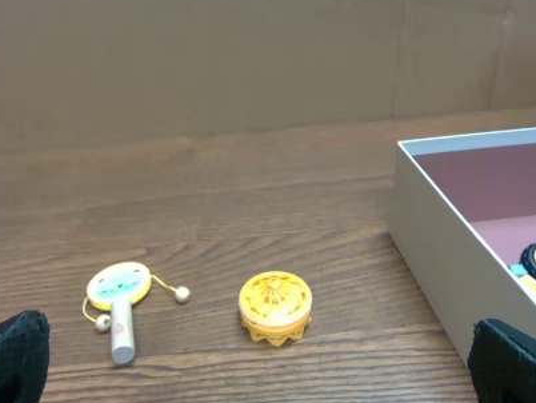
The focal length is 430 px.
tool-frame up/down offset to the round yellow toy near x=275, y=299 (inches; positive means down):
+5.4
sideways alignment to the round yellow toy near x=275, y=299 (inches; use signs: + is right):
+0.4
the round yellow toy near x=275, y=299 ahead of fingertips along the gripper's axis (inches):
6.5
